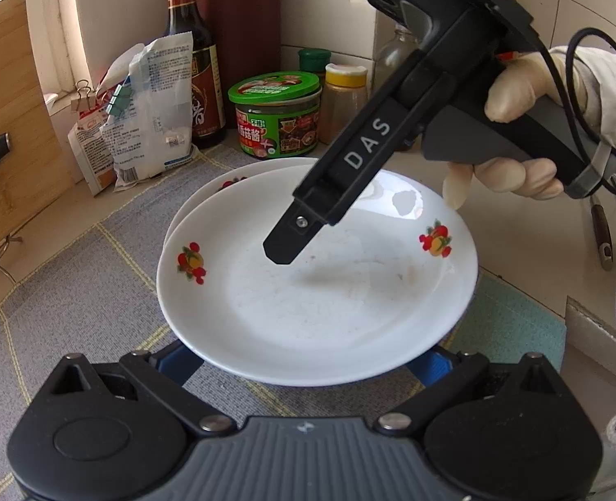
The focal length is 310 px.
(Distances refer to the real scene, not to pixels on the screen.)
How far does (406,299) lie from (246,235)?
0.348 feet

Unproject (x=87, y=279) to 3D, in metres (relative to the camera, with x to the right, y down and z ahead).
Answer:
(-0.192, 0.024, 0.216)

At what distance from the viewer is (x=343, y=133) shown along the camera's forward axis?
3.85 inches

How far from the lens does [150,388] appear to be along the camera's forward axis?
7.0cm

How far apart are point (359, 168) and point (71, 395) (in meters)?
0.11

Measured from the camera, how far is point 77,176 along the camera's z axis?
0.32 metres

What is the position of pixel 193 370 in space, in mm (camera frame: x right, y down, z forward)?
(-50, 51, 119)

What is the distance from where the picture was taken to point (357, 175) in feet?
0.33

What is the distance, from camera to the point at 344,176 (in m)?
0.10

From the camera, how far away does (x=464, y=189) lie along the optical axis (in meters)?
0.16

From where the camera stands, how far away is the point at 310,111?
0.30 meters

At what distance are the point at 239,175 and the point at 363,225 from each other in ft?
0.38

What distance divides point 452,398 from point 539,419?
2.6 cm

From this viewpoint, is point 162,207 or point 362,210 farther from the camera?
point 162,207

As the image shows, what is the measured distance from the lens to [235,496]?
38mm

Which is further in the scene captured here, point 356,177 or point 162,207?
point 162,207

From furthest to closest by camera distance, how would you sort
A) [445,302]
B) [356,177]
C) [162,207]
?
[162,207]
[445,302]
[356,177]

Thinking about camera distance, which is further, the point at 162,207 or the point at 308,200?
the point at 162,207

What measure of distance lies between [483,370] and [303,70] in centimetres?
36.8

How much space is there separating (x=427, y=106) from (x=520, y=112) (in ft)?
0.20

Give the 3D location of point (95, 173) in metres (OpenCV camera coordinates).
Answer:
(-0.246, -0.091, 0.285)

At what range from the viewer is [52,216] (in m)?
0.28

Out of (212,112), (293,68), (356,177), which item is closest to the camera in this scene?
(356,177)
